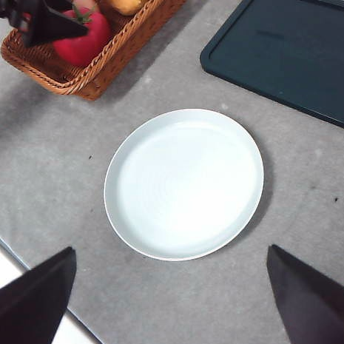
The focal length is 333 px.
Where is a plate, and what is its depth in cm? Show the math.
Position in the image: (184, 184)
Edge pixels: (103, 185), (263, 185)
Size in pixels = 263 - 103 = 160 px
Real size ≈ 18.6 cm
Distance from the camera = focal length × real size / size in pixels = 333 × 18.6 / 160 = 38.7 cm
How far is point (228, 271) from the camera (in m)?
0.335
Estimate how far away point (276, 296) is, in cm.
11.4
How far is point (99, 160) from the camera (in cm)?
44.1
